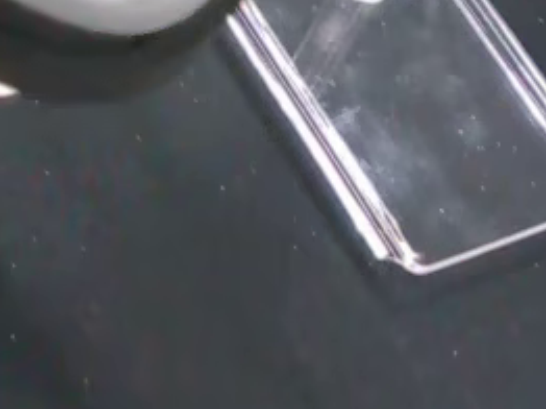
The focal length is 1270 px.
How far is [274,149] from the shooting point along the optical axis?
36.3 centimetres

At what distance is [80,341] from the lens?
0.306 meters

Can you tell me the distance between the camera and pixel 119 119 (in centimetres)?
34.9

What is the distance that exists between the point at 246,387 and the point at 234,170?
67mm

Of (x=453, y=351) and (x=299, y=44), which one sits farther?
(x=299, y=44)

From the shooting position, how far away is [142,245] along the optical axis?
328 millimetres

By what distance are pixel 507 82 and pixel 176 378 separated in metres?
0.165

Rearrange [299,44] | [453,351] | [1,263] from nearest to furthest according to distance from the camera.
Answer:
[1,263]
[453,351]
[299,44]

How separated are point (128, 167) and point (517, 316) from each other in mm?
117

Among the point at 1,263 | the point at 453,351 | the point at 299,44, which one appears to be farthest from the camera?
the point at 299,44

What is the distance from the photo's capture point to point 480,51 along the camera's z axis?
415mm

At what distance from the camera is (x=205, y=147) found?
354mm

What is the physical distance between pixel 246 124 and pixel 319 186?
0.027m

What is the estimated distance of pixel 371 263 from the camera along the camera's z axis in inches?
13.86

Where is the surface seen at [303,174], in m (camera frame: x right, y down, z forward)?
(0.009, -0.009, 0.362)

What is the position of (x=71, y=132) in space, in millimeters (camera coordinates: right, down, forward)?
(-52, -19, 340)

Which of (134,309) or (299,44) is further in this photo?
(299,44)

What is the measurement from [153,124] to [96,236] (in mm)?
42

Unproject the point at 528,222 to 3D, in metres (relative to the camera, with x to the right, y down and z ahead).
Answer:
(0.077, 0.005, 0.380)

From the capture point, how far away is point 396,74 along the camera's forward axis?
395mm

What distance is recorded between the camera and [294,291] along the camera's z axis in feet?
1.106

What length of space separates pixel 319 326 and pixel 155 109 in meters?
0.076
